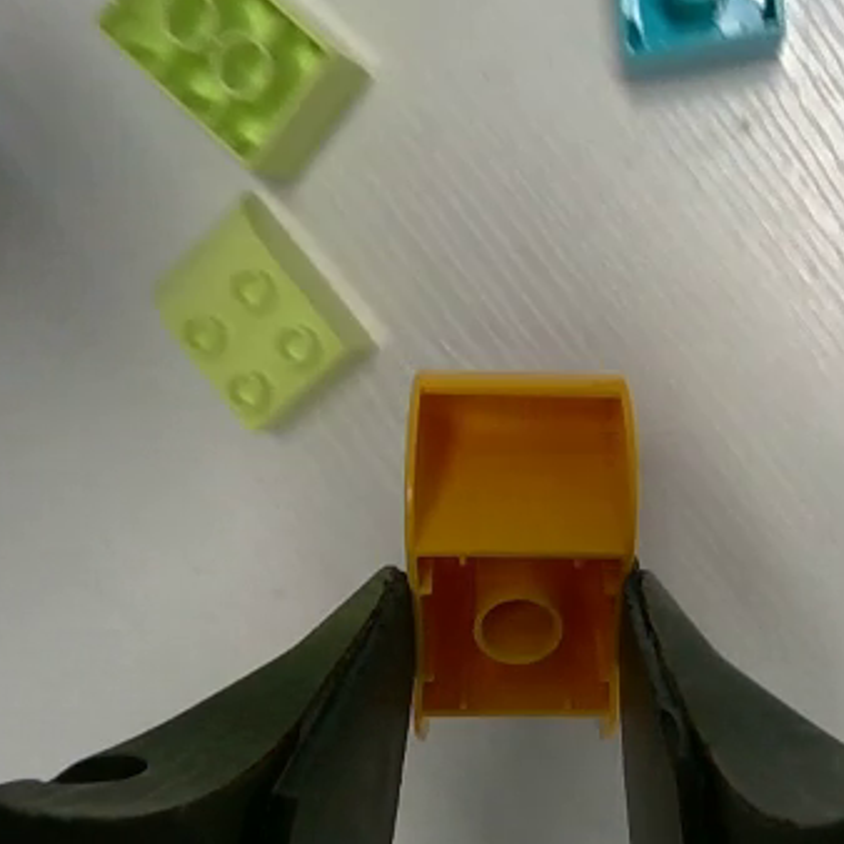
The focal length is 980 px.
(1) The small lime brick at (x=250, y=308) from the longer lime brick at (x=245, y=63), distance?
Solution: 52mm.
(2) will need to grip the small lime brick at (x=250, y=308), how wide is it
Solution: 35mm.
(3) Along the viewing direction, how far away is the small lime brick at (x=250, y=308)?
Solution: 218mm.
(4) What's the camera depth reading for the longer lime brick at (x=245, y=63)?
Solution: 209mm.
